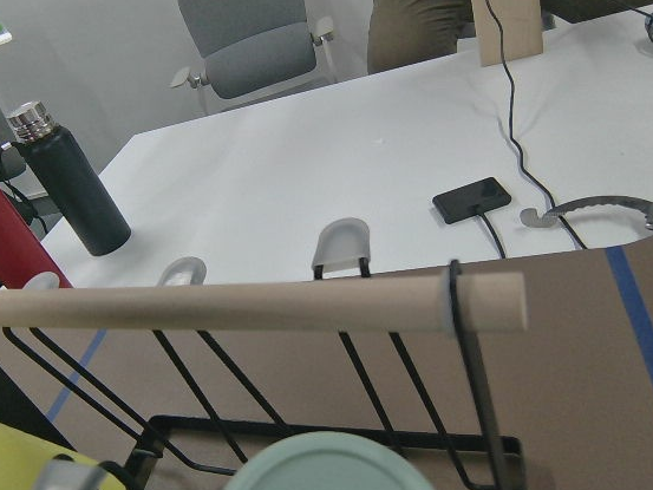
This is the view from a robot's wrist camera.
[request] For a narrow frame that holds only half the photo, right or left, which half should go in so the dark bottle seen at (51, 150) is included?
a. right
b. left
[reply] b
[request] To move the dark bottle seen at (51, 150) away from the middle of the image, do I slide it left or right?
a. left
b. right
[reply] a
